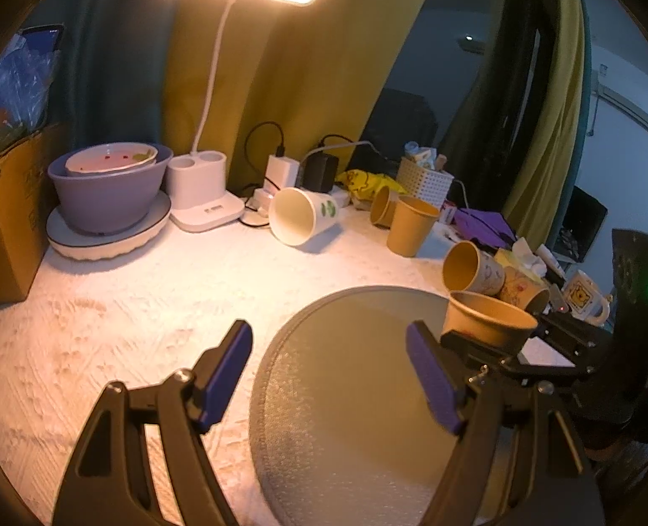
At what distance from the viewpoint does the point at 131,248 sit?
21.5cm

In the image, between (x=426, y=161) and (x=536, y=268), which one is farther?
(x=426, y=161)

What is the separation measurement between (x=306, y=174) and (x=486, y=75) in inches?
45.06

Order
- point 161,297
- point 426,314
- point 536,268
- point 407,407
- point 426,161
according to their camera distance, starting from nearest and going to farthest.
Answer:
1. point 407,407
2. point 161,297
3. point 426,314
4. point 536,268
5. point 426,161

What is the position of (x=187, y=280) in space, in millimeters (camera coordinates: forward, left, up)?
(223, 131, -17)

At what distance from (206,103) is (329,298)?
0.905 feet

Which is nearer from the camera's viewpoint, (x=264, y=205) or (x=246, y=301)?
(x=246, y=301)

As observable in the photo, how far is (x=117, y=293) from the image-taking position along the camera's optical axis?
0.18m

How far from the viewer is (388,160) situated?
0.55 m

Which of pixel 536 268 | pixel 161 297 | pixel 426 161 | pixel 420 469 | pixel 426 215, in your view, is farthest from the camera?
pixel 426 161

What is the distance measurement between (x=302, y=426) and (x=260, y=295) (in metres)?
0.13

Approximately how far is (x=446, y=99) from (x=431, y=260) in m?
0.82

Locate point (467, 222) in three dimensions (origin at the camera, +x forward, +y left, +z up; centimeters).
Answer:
(52.8, -33.2, 9.4)

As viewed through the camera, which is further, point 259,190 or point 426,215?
point 259,190

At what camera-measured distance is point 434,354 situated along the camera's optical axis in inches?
3.41

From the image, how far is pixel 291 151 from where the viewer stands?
0.39 m

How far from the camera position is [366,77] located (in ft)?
1.15

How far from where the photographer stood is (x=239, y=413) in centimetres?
13.8

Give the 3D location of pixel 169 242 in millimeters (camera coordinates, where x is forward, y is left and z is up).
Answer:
(261, 179, 23)

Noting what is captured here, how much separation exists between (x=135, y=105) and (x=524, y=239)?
657mm

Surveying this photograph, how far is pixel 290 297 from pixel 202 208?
184 millimetres

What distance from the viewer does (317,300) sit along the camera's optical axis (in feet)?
0.82

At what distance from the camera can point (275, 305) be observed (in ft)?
0.76
